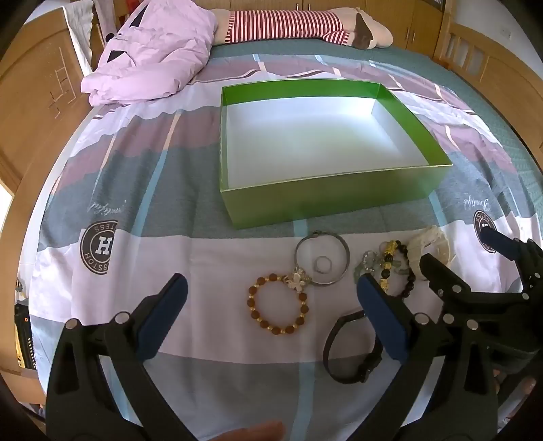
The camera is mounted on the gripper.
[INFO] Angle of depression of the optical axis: 62 degrees
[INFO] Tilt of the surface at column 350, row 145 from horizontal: 0 degrees
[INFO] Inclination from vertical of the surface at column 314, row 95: 2 degrees
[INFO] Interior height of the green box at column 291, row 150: 7.0 cm
